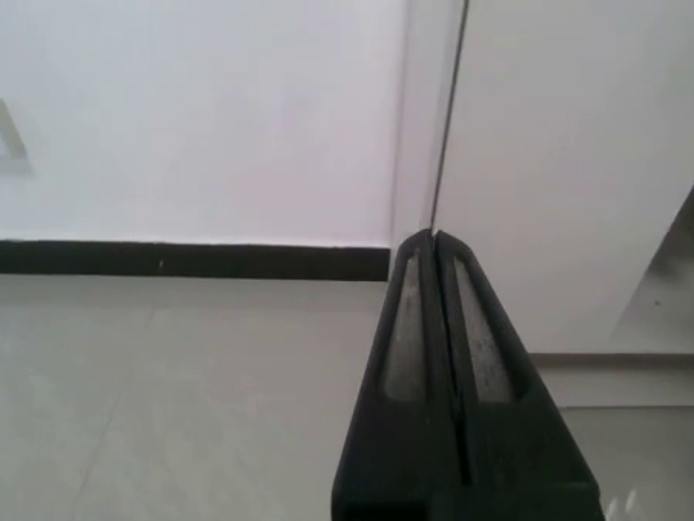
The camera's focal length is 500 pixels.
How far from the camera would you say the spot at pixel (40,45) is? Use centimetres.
70.3 cm
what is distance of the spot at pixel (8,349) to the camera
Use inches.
32.3 in
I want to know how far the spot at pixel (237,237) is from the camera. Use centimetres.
88.6 cm
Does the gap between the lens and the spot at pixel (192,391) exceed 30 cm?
Yes
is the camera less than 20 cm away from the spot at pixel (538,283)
No
